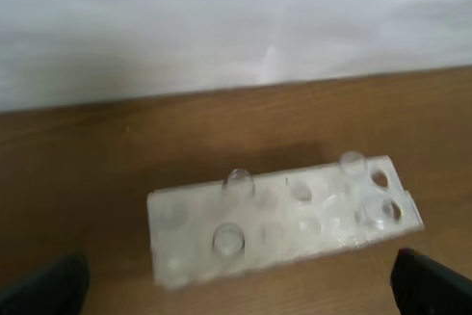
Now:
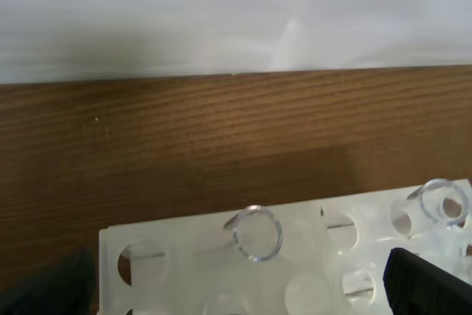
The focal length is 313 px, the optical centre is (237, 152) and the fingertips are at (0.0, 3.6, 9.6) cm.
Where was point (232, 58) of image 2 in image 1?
[227, 76]
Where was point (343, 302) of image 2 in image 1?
[299, 236]
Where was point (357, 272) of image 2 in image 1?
[311, 219]
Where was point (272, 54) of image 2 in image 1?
[258, 72]
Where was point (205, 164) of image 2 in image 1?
[210, 158]
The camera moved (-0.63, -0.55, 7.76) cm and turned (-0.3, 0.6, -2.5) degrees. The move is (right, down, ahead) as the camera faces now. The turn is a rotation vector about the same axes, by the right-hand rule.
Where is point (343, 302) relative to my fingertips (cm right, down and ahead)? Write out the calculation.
Same point in image 1: (299, 236)
Lens distortion: small
With the camera's turn undone = (299, 236) rotated by (0.3, -0.6, 2.5) degrees = (292, 237)
Disparity in y = 237 − 302 = -65 px
Pixels from centre = 237 − 152 = 85 px
Depth = (focal length × move down − pixels from centre × move ahead) ÷ disparity = (313 × (-0.55) − 85 × 7.76) ÷ (-65) = (-172.15 − 659.6) ÷ (-65) = -831.75 ÷ (-65) = 12.8 cm
Right of the camera = (x − centre x) × depth ÷ focal length = (343 − 237) × 12.8 ÷ 313 = 4.3 cm
Down from the camera = (y − centre y) × depth ÷ focal length = (302 − 152) × 12.8 ÷ 313 = 6.1 cm
From the fingertips = (right, down, depth) − fingertips = (4.3, 6.1, 12.8) − (0.0, 3.6, 9.6) = (4.3, 2.5, 3.2) cm
Between the fingers? no
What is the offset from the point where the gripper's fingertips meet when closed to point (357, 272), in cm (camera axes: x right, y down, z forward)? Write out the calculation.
Same point in image 1: (311, 219)
Lens distortion: small
With the camera's turn undone = (311, 219) rotated by (0.3, -0.6, 2.5) degrees = (305, 220)
Disparity in x = 305 − 357 = -52 px
Pixels from centre = 305 − 237 = 68 px
Depth = (focal length × move right − pixels from centre × move ahead) ÷ disparity = (313 × (-0.63) − 68 × 7.76) ÷ (-52) = (-197.19 − 527.68) ÷ (-52) = -724.87 ÷ (-52) = 13.9 cm
Right of the camera = (x − centre x) × depth ÷ focal length = (357 − 237) × 13.9 ÷ 313 = 5.3 cm
Down from the camera = (y − centre y) × depth ÷ focal length = (272 − 152) × 13.9 ÷ 313 = 5.3 cm
From the fingertips = (right, down, depth) − fingertips = (5.3, 5.3, 13.9) − (0.0, 3.6, 9.6) = (5.3, 1.7, 4.3) cm
Between the fingers? no
